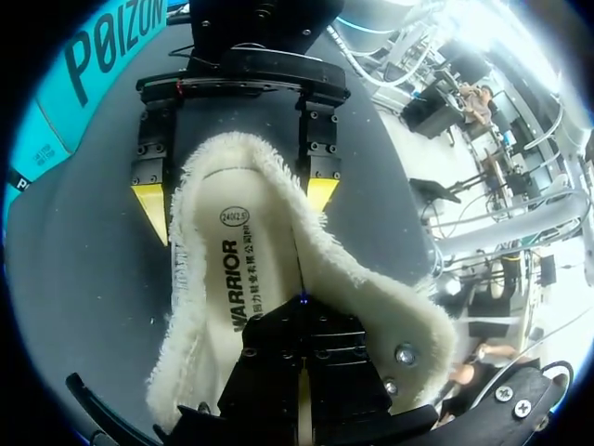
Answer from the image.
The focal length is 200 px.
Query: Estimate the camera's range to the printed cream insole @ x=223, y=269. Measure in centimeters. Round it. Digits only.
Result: 10
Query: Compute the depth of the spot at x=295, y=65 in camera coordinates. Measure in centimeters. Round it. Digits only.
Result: 8
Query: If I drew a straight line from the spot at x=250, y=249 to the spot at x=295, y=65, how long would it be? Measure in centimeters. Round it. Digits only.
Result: 11
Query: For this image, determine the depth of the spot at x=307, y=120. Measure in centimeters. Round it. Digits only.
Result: 11
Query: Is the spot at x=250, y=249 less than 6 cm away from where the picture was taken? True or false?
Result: false
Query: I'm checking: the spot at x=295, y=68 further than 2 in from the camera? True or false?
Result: true
